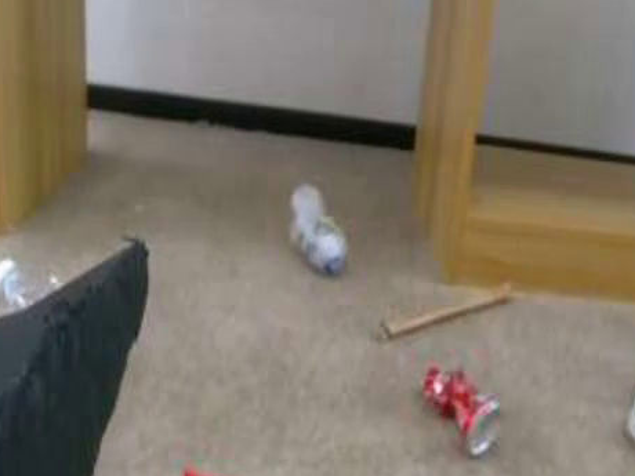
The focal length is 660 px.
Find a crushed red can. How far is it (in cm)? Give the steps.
Position in the image: (447, 391)
Opposite edges: (436, 365), (494, 443)
Size in the image = sqrt((494 - 436)**2 + (443 - 365)**2) = 97 px
Real size ~ 10.1 cm
Distance = focal length * real size / size in the image = 660 * 10.1 / 97 = 68.7 cm
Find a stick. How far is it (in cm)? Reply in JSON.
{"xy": [392, 329], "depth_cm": 86.8}
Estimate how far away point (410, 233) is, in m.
1.169
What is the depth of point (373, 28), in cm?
153.7
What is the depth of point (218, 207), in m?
1.154
